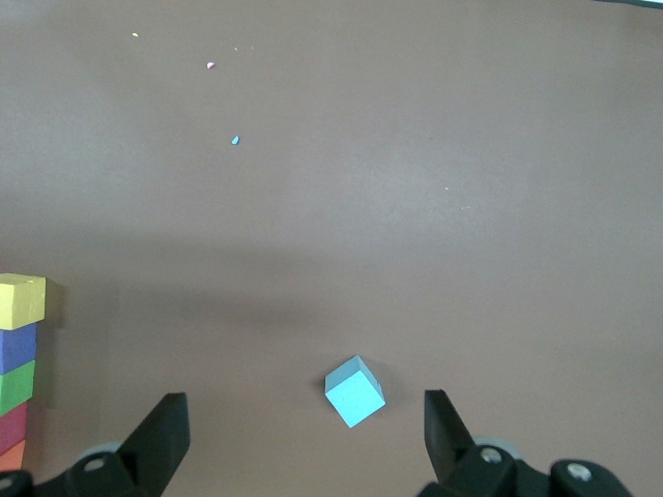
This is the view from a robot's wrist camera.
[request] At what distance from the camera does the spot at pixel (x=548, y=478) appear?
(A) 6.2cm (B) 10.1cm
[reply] B
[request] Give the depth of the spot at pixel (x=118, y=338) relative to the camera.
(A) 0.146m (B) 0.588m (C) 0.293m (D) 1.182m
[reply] B
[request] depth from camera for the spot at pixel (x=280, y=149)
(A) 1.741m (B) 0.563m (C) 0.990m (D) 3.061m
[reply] B
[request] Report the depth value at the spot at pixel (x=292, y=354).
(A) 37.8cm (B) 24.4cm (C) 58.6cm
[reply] C
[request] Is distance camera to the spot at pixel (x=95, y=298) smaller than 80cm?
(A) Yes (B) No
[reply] A
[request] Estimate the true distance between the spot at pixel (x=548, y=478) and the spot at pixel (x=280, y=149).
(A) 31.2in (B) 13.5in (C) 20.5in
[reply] C
